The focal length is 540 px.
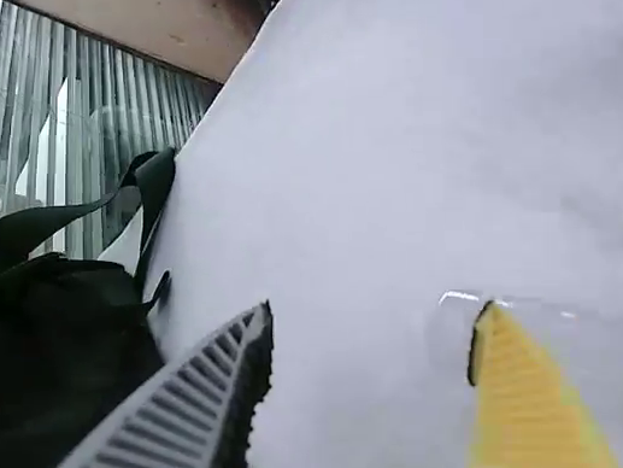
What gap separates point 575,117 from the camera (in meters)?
0.214

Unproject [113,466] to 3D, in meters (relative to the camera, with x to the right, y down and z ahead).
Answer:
(-0.029, 0.034, 0.081)

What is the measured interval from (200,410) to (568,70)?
20.1 centimetres

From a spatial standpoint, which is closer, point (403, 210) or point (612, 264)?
point (612, 264)

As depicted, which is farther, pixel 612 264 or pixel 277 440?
pixel 277 440

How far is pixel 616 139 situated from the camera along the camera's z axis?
20.0 cm

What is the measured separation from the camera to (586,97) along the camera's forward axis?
0.212 metres

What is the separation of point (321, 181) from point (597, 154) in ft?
0.544

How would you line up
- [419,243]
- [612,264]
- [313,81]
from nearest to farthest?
[612,264], [419,243], [313,81]

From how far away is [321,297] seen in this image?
315mm

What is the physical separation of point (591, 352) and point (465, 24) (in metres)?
0.165

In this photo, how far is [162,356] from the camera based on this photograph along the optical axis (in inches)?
18.25

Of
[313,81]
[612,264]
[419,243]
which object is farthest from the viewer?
[313,81]

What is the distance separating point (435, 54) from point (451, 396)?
0.168 meters

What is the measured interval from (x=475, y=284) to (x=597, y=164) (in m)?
0.067

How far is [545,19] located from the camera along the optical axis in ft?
0.767

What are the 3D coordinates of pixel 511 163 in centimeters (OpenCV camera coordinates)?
(8.5, -3.0, 23.2)

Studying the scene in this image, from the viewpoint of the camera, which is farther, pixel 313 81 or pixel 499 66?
pixel 313 81

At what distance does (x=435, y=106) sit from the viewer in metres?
0.272

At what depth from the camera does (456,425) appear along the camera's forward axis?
0.230 metres

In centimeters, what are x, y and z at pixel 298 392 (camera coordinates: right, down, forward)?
(-0.8, 9.2, 31.4)

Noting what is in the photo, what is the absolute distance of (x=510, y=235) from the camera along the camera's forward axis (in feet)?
0.742

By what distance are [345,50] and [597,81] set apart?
16.9cm
